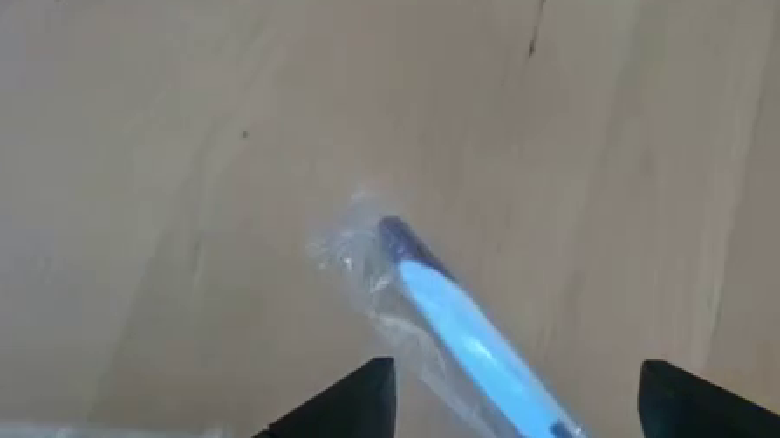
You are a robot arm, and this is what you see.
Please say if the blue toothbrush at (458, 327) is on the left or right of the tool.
left
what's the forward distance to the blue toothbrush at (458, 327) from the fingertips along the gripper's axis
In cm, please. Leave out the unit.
2.4
